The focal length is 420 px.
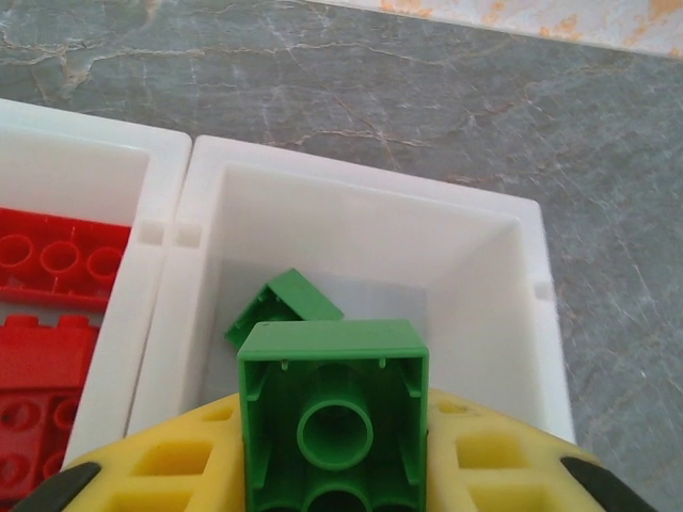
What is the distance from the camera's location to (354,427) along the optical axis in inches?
3.07

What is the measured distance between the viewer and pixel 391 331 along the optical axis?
0.080m

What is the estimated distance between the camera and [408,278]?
19.1 centimetres

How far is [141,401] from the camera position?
9.5 centimetres

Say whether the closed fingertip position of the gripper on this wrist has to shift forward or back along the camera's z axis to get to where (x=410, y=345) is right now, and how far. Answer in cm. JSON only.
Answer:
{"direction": "back", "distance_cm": 2.1}

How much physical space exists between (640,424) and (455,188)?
0.176 meters

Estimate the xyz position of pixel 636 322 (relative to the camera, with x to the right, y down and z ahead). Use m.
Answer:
(0.172, 0.038, 0.239)

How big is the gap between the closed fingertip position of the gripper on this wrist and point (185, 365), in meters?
0.039

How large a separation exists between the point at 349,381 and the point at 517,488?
31mm

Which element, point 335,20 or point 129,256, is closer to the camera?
point 129,256

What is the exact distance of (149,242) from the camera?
11.0cm

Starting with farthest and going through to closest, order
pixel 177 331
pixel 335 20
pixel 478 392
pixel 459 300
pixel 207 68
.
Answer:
pixel 335 20
pixel 207 68
pixel 459 300
pixel 478 392
pixel 177 331

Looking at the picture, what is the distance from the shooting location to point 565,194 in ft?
0.868

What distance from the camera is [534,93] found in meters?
0.296

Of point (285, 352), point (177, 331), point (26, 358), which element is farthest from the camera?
point (26, 358)

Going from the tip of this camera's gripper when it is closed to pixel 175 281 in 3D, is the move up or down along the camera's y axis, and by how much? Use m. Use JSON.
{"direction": "up", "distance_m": 0.029}

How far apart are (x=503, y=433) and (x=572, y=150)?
27.0cm

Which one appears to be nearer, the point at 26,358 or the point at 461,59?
the point at 26,358

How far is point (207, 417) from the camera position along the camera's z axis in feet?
0.255

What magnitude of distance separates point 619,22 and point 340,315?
36.7 centimetres

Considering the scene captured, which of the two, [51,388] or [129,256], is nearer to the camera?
[129,256]

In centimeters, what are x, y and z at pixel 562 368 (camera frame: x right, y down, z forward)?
(6.9, 3.4, 12.7)

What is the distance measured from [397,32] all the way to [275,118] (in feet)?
0.397

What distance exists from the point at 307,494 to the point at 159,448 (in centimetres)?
2.6

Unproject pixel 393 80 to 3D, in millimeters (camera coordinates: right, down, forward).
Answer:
(37, -113, 268)

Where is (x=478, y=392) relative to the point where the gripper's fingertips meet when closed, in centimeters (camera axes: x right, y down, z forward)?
(5.1, 1.5, 6.1)

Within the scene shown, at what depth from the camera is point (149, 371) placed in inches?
3.86
